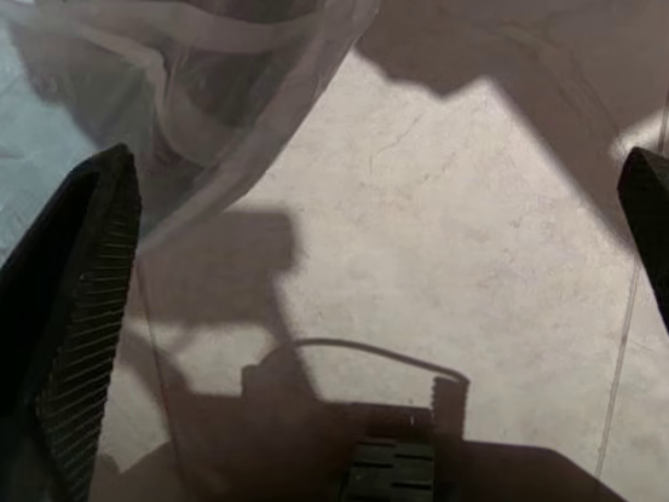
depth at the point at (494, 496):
0.573m
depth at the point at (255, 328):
0.523m
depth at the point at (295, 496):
0.605m
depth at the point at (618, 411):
0.511m
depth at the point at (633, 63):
0.389m
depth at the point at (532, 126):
0.414m
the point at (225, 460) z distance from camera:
0.596m
